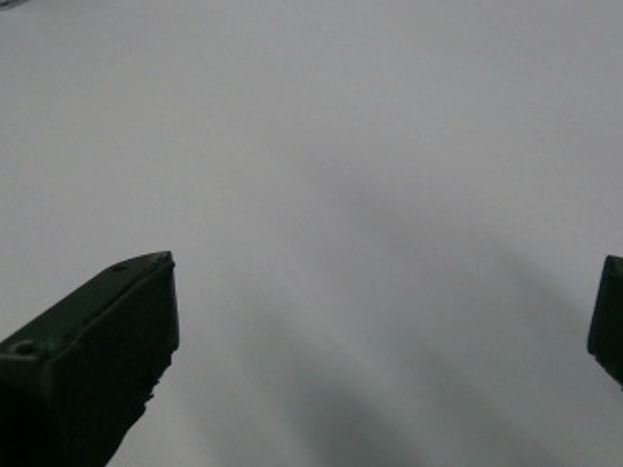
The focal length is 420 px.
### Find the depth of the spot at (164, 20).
The picture puts the spot at (164, 20) at a depth of 251 millimeters.

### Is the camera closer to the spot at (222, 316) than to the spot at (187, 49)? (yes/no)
yes

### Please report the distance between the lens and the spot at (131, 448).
The distance between the camera and the spot at (131, 448) comes out to 130 millimeters.

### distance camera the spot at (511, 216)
The range from the camera to the spot at (511, 216) is 155 millimeters.

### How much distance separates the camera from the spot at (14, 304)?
The depth of the spot at (14, 304) is 162 millimeters.

